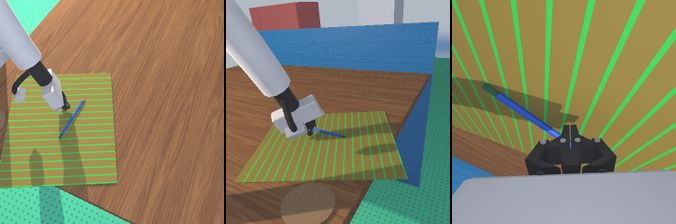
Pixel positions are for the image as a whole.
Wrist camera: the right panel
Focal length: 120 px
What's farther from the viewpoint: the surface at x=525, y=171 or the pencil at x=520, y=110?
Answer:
surface at x=525, y=171
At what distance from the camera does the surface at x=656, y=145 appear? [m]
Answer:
0.105
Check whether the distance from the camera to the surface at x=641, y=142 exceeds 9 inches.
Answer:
no
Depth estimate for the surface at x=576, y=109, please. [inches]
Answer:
4.2
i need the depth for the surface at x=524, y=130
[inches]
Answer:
6.6
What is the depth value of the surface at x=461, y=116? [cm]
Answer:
20.3
